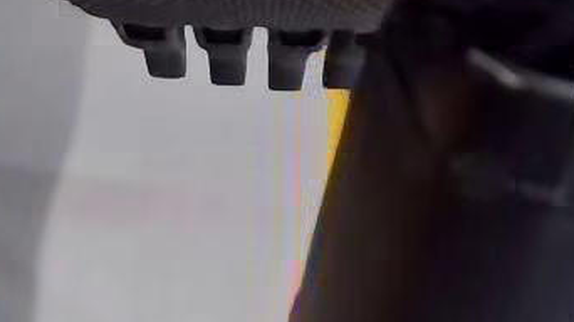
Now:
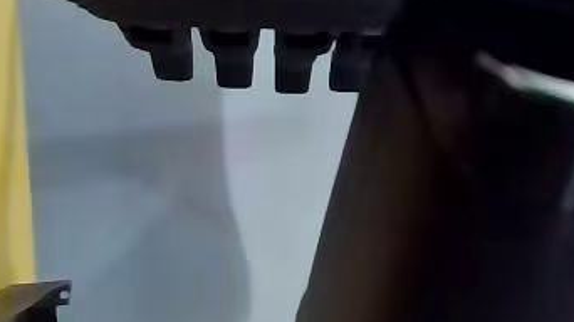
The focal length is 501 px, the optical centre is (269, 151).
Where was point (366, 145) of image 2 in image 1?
on the gripper
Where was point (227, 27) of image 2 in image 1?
on the gripper
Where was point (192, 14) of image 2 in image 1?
on the gripper
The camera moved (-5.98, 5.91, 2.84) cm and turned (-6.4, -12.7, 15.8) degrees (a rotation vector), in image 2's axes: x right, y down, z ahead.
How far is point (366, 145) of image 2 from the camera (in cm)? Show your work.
Match in image 1: it moves with the camera, so can't triangulate
Depth ~ 6.0 cm
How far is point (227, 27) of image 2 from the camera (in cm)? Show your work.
Match in image 1: it moves with the camera, so can't triangulate
Depth ~ 7.5 cm
